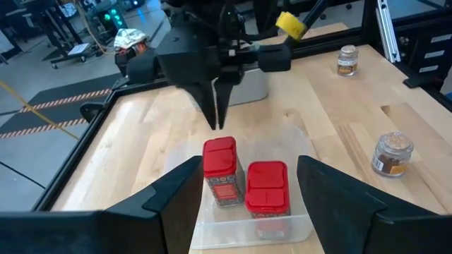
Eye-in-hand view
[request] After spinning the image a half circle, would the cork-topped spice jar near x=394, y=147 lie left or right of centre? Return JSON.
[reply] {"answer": "left"}
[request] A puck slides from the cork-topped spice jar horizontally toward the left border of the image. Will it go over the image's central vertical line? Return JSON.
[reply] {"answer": "yes"}
